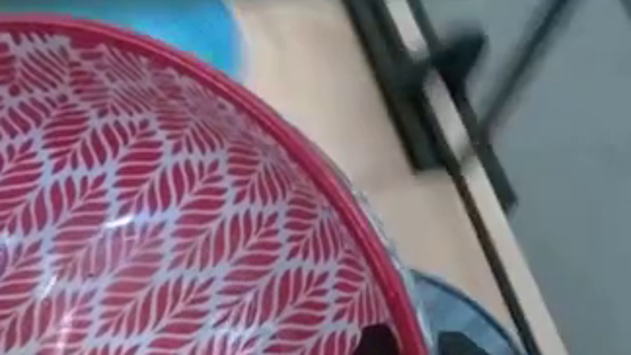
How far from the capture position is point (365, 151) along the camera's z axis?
380 mm

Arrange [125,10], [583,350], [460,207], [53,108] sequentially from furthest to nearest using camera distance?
[583,350] → [125,10] → [460,207] → [53,108]

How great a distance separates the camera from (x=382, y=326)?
0.340ft

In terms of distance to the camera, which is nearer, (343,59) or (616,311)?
(343,59)

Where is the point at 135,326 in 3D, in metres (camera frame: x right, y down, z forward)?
(-0.036, 0.031, 0.129)

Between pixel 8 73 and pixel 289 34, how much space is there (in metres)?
0.318

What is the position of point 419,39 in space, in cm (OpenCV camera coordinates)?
(6.7, -8.6, 41.1)

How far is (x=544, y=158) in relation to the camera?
60.29 inches

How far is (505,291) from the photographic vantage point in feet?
0.993

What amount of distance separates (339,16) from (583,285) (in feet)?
3.736

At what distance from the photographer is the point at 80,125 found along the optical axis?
0.124m

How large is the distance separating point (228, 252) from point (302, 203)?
0.71 inches

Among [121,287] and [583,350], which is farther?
[583,350]

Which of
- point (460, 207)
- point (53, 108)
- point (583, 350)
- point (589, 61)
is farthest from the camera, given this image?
point (589, 61)

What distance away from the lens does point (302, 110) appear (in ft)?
1.280

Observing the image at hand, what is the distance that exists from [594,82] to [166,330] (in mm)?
1785

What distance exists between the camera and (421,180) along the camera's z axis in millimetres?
323

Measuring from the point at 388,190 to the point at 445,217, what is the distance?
31mm

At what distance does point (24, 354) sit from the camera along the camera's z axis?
5.18 inches

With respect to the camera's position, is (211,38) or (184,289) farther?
(211,38)

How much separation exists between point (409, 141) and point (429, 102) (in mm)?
28

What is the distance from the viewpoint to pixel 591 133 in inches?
62.98

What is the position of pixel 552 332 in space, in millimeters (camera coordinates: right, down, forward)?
(121, 79, 308)
